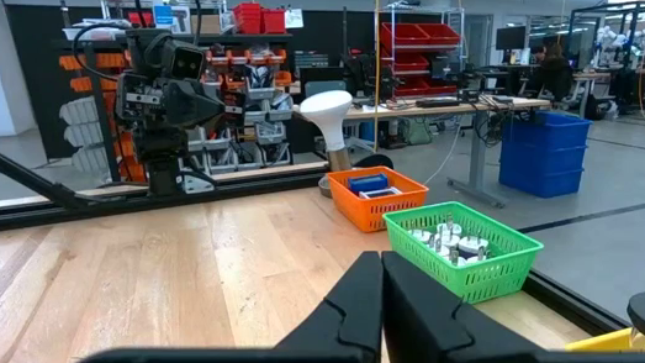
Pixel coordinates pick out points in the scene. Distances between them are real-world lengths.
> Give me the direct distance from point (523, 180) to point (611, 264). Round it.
As the crow flies, point (523, 180) to point (611, 264) is 1.0 m.
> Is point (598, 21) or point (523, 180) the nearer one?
Between point (598, 21) and point (523, 180), the one that comes first in depth is point (523, 180).
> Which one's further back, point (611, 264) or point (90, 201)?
For point (611, 264) versus point (90, 201), the deeper object is point (611, 264).
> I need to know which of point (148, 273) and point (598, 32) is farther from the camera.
Between point (598, 32) and point (148, 273), the one that lies farther from the camera is point (598, 32).
